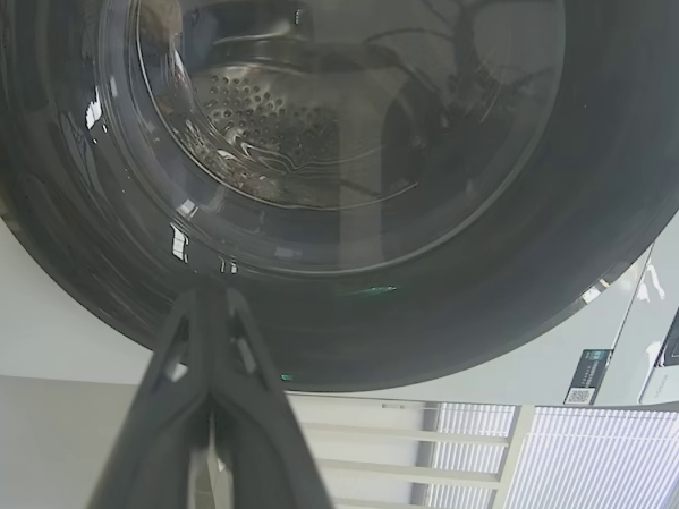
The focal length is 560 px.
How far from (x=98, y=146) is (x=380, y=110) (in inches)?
7.37

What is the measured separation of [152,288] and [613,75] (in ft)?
1.021

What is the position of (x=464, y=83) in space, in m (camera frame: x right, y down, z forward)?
(0.074, -0.103, 0.346)

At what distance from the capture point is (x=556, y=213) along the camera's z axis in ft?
1.221

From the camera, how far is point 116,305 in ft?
1.261

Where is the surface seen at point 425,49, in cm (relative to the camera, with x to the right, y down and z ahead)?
(5.2, -12.3, 33.7)

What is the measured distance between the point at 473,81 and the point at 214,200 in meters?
0.187

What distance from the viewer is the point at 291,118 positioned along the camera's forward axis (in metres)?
0.362

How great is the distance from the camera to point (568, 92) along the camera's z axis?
1.110 feet

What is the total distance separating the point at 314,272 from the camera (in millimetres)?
407

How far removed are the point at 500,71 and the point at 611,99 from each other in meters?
0.059

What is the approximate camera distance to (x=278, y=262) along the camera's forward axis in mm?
405

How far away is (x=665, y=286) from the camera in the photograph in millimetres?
429

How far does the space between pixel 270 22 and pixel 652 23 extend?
0.662ft

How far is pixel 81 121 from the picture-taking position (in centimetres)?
33.0

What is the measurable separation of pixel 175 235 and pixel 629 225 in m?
0.285

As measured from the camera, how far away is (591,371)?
1.569ft

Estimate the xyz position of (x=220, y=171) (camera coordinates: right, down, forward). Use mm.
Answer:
(-83, -58, 382)
